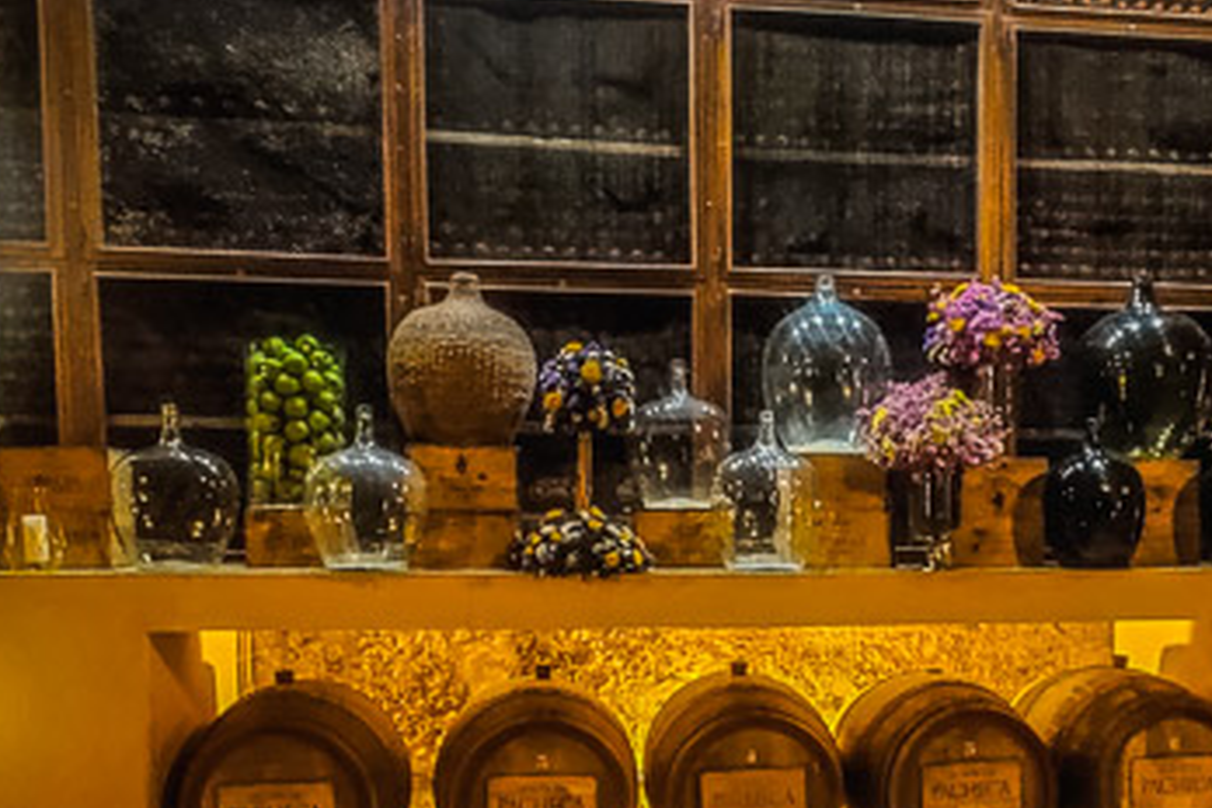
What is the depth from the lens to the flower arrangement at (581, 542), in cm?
316.2
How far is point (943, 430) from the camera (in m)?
3.414
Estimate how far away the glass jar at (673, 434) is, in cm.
358.0
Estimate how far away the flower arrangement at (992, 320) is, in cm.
360.2
